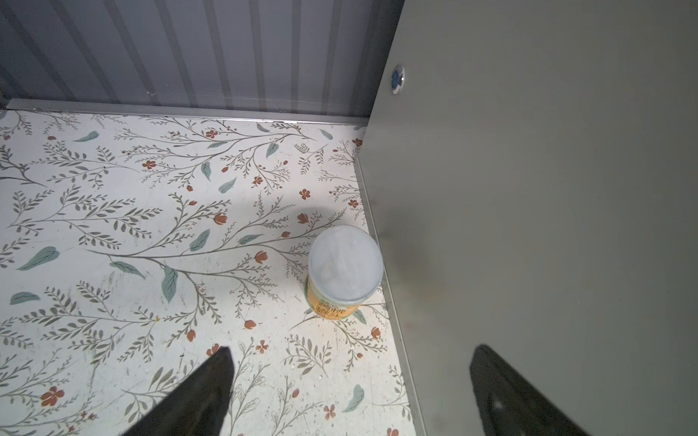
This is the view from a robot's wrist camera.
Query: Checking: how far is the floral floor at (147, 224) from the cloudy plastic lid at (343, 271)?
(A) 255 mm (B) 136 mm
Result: (A) 255 mm
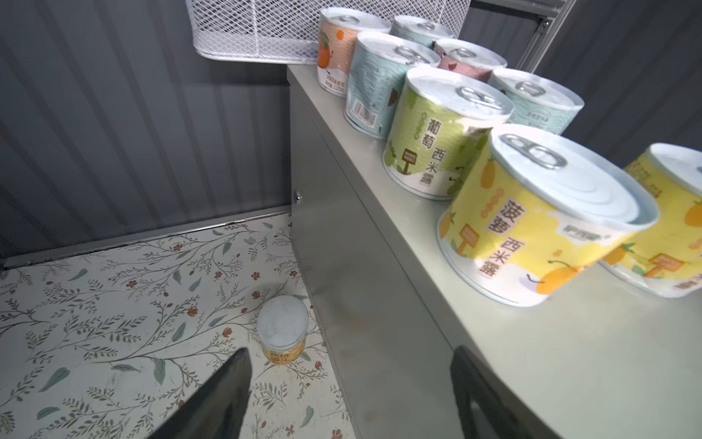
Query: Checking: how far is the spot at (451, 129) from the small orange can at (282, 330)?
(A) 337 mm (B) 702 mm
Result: (A) 337 mm
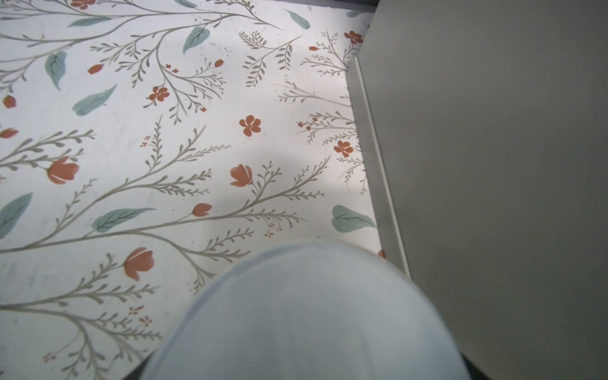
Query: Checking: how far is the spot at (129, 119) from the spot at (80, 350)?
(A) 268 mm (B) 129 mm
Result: (B) 129 mm
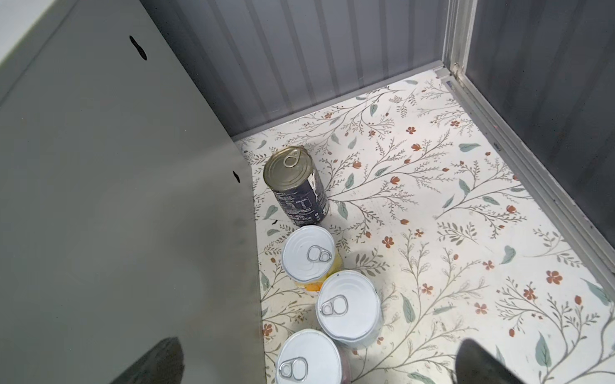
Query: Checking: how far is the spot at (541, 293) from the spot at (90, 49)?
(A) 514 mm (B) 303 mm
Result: (A) 514 mm
